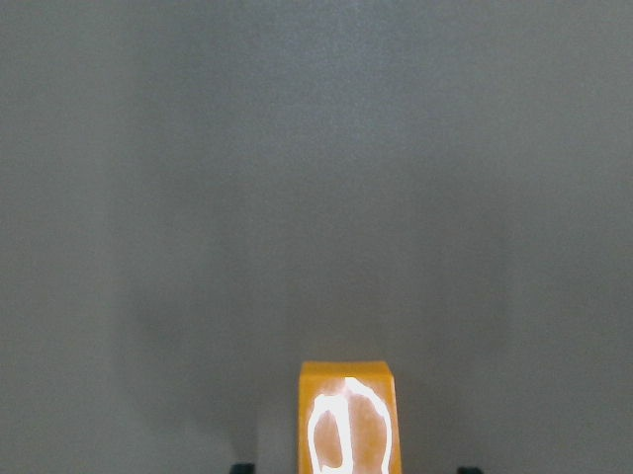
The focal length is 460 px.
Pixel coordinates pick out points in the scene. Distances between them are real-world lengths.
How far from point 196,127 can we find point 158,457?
125mm

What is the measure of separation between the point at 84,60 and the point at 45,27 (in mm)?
21

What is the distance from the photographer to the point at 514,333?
16.9cm

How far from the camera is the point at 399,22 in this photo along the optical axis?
0.174 m

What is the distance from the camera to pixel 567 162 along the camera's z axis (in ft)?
0.561

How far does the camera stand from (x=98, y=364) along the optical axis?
0.171 m

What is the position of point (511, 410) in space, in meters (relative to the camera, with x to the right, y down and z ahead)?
(0.072, 0.065, 0.169)

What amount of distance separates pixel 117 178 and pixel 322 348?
0.101 meters

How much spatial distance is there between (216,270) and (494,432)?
0.391 ft

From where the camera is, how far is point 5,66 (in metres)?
0.176

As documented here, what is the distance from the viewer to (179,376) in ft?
0.560

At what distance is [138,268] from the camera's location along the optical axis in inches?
6.79

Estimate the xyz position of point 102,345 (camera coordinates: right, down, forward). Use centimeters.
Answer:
(-8.1, 4.1, 17.2)

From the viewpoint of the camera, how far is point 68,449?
6.72 inches

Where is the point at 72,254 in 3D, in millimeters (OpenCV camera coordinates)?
(-93, 7, 173)

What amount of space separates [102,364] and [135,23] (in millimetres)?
131

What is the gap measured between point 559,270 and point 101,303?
0.172 metres

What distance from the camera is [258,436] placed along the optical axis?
0.169m
